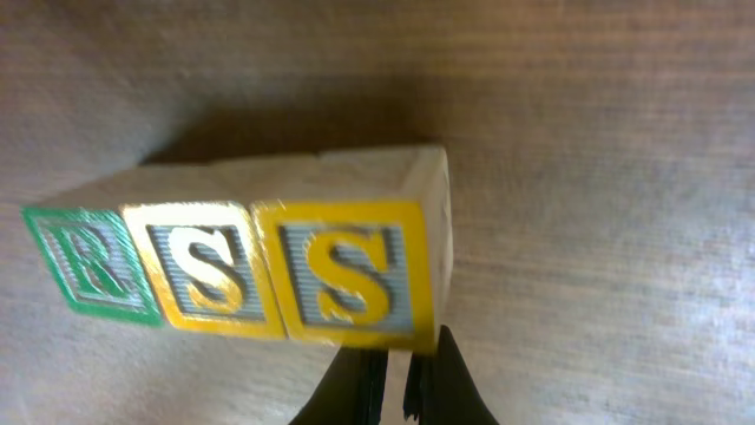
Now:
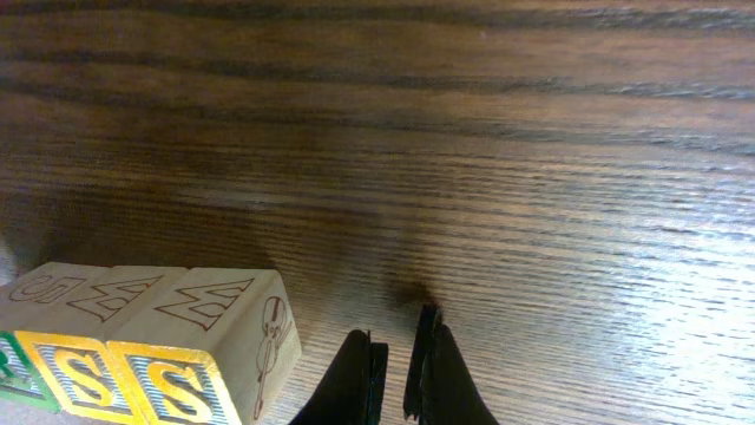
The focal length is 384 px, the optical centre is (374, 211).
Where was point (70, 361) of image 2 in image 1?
[193, 247]
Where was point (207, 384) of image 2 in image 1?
[395, 257]
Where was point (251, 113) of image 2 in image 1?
out of view
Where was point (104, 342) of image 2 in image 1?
[249, 208]
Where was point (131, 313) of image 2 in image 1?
[271, 184]
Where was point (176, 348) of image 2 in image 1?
[365, 200]
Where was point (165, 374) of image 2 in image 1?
[333, 250]
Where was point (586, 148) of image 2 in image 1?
out of view
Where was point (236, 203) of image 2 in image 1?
[400, 52]
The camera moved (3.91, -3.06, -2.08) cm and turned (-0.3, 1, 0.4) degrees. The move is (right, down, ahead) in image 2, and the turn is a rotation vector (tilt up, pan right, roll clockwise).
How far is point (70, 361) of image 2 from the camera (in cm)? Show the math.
Same point in image 1: (193, 247)
Lens distortion: small
Without the rotation = (193, 247) rotated by (0.3, -1, -0.4) degrees = (185, 247)
Disparity in x = 185 - 70 = 115 px
Pixels from centre = 185 - 374 = -189 px
Depth = (focal length * move right - pixels from centre * move ahead) / disparity = (384 * 3.91 - (-189) * (-2.08)) / 115 = (1501.44 - 393.12) / 115 = 1108.32 / 115 = 9.6 cm
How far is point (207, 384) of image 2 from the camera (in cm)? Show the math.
Same point in image 1: (395, 257)
Lens distortion: small
Without the rotation = (395, 257) rotated by (0.3, -1, -0.4) degrees = (389, 255)
Disparity in x = 389 - 207 = 182 px
Pixels from centre = 389 - 374 = 15 px
Depth = (focal length * move right - pixels from centre * move ahead) / disparity = (384 * 3.91 - 15 * (-2.08)) / 182 = (1501.44 - (-31.2)) / 182 = 1532.64 / 182 = 8.4 cm
